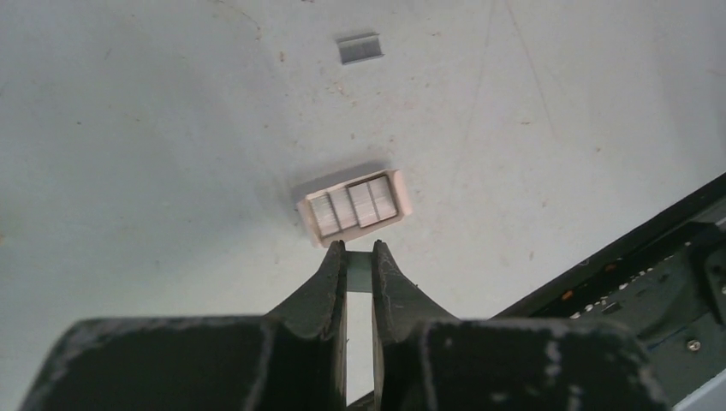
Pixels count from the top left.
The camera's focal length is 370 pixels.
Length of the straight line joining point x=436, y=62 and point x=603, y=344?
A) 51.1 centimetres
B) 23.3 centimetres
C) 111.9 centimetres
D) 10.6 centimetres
B) 23.3 centimetres
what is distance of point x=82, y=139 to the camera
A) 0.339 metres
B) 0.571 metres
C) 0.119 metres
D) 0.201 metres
D) 0.201 metres
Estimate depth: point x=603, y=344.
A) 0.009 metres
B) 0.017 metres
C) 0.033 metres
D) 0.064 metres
C) 0.033 metres
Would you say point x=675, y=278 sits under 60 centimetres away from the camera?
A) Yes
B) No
A) Yes
